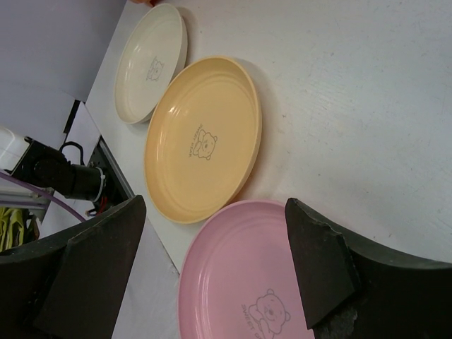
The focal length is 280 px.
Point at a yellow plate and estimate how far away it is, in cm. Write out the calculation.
Pixel: (203, 141)
Edges: (179, 222), (226, 58)
Span in pixels = √((226 - 179)² + (222 - 58)²) = 171 px
True span ≈ 19.3 cm
Distance from the camera = focal length · true span / span in pixels = 280 · 19.3 / 171 = 31.6 cm
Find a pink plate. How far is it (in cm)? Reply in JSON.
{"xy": [239, 293], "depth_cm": 26.7}
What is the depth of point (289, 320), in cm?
22.7
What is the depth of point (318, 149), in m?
0.243
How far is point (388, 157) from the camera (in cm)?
20.3
